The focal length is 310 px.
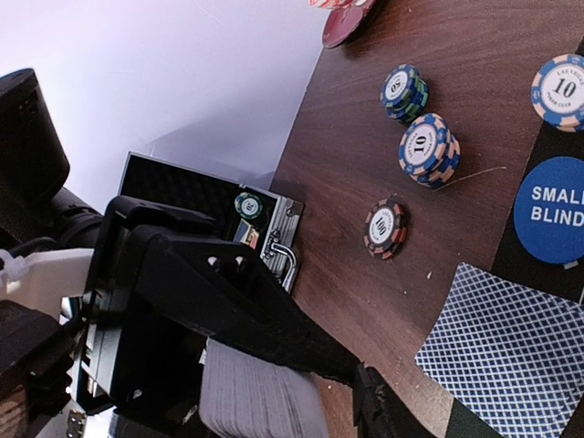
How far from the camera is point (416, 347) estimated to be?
16.3 cm

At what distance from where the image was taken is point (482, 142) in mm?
157

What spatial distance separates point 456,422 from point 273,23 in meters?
0.599

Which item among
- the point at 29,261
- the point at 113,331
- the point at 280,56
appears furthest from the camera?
the point at 280,56

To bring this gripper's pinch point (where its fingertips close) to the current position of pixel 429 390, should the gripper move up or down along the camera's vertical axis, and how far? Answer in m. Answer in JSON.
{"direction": "down", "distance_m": 0.042}

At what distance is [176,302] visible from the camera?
88 mm

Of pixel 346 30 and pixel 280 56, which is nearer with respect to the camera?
pixel 346 30

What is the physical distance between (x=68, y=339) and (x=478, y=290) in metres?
0.168

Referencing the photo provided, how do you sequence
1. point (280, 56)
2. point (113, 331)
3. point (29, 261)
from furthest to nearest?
point (280, 56) > point (113, 331) > point (29, 261)

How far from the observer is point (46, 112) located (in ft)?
0.348

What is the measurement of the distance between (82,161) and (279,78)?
382 mm

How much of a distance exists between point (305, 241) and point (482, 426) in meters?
0.257

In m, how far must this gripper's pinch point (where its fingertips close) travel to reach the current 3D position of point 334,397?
0.154

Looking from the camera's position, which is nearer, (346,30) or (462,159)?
(462,159)

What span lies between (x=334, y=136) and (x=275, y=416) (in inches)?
12.23

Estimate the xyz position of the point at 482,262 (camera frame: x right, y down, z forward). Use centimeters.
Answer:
(9.7, 2.4, 14.1)

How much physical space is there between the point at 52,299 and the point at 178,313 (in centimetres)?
4.6

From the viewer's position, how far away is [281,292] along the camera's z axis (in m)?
0.126

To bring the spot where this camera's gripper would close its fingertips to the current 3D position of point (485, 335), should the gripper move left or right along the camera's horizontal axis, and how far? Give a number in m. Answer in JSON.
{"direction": "right", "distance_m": 0.089}

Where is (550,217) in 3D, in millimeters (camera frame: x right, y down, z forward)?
(112, 0, 105)

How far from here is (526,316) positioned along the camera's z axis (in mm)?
105

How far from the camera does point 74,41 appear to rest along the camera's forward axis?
379 millimetres

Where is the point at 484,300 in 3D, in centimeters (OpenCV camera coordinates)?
(9.2, 4.1, 12.9)

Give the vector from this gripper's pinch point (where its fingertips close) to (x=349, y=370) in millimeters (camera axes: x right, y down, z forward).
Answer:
(16, -3, 1)

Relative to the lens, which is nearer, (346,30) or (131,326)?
(131,326)

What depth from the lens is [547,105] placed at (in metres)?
0.107

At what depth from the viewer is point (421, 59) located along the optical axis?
22.5cm
